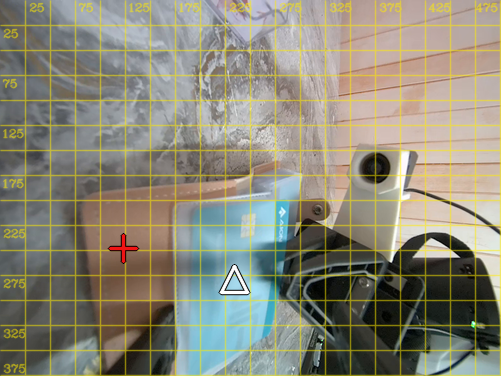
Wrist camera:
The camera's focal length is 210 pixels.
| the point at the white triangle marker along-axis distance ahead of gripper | 0.016 m |
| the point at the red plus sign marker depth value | 0.074 m |
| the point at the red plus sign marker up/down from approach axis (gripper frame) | up by 0.039 m |
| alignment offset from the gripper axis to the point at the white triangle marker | left by 0.010 m, up by 0.003 m |
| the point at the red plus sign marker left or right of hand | left |
